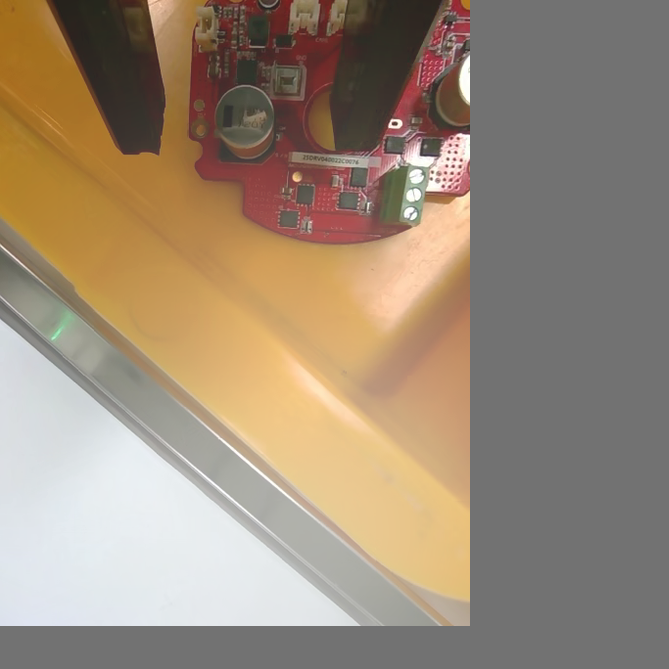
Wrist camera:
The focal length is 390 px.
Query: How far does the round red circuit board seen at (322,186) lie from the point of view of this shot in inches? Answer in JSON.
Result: {"value_in": 4.7}
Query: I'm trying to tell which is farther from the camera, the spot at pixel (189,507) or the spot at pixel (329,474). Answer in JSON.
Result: {"value": "spot at pixel (189,507)"}
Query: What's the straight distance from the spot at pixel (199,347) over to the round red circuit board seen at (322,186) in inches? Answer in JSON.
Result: {"value_in": 3.2}
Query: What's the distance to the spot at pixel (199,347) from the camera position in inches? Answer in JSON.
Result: {"value_in": 2.5}
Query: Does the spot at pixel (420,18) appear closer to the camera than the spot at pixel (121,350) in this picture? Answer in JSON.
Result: {"value": true}
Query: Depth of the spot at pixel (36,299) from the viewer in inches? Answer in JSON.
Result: {"value_in": 4.3}
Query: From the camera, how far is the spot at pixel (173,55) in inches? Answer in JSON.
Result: {"value_in": 4.9}
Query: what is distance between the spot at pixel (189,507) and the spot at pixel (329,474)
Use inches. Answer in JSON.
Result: {"value_in": 3.3}
